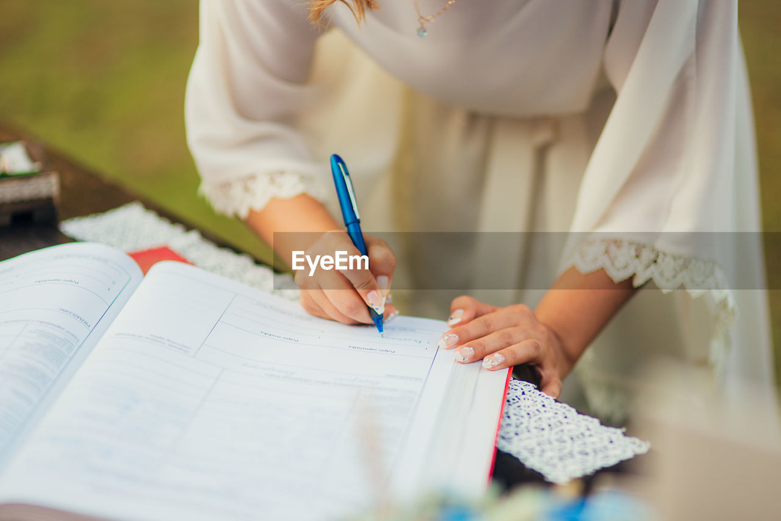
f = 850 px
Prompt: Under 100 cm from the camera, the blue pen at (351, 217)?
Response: Yes

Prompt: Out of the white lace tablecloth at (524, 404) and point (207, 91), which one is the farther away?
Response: That would be point (207, 91).

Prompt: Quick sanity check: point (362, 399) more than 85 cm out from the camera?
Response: No

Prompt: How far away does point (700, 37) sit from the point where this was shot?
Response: The camera is 67.9 cm from point (700, 37).

